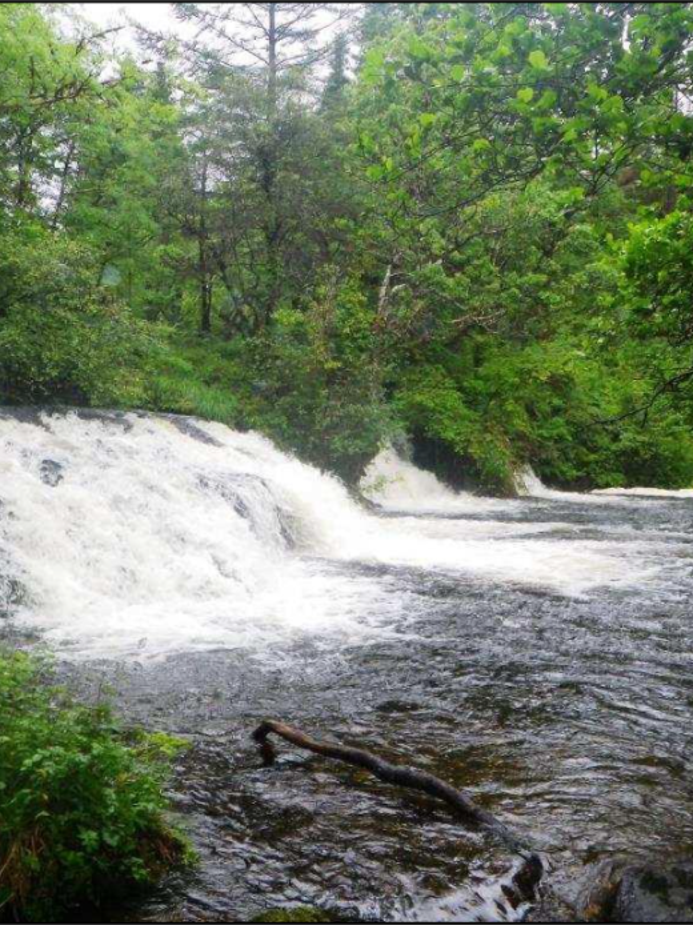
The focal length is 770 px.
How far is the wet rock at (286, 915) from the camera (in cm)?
316.0
